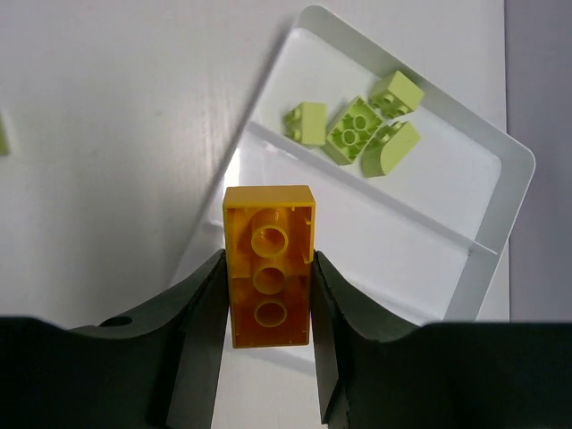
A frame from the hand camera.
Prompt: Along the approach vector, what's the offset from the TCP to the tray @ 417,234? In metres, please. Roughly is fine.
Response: Roughly 0.12m ahead of the tips.

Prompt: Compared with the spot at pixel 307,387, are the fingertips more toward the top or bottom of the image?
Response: The fingertips are nearer the top of the image than the spot at pixel 307,387.

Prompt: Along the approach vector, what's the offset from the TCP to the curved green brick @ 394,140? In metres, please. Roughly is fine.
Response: Roughly 0.15m ahead of the tips.

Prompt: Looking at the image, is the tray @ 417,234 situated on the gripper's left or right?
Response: Right!

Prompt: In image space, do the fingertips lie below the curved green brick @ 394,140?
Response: Yes.

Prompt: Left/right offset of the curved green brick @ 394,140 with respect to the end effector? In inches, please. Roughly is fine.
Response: Around 4in to the right.

